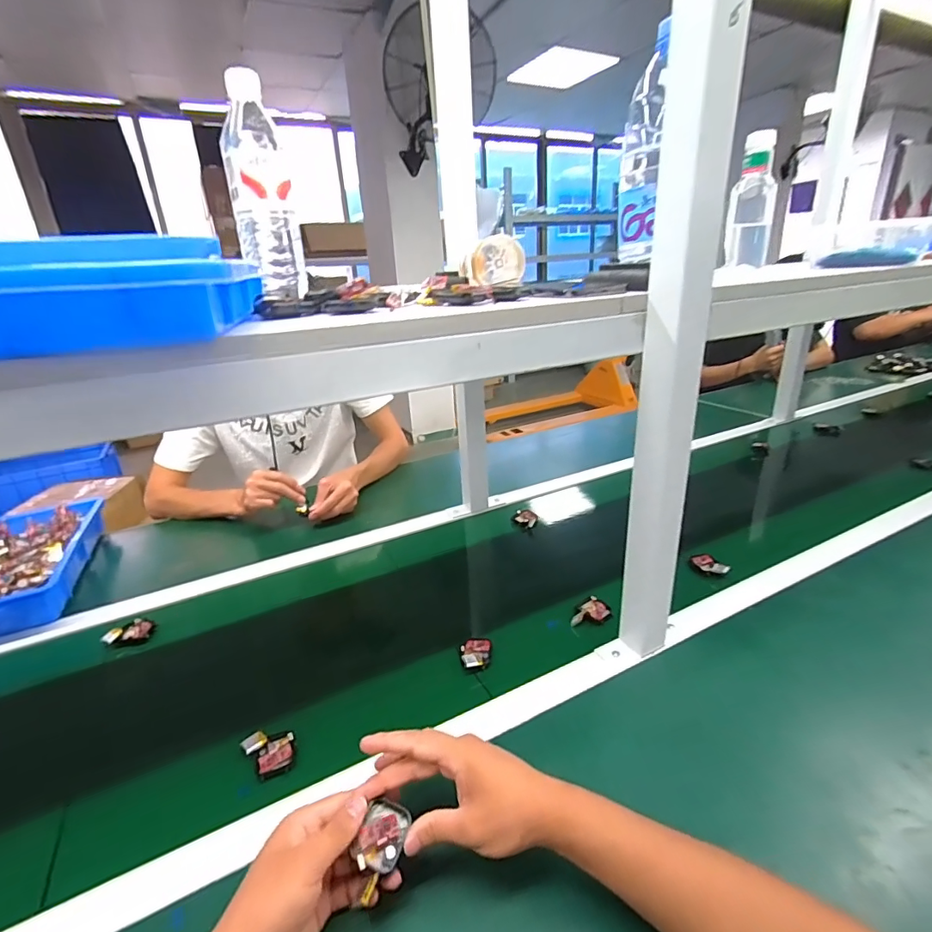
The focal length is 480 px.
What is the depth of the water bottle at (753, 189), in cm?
80.2
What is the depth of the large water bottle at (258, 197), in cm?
50.5
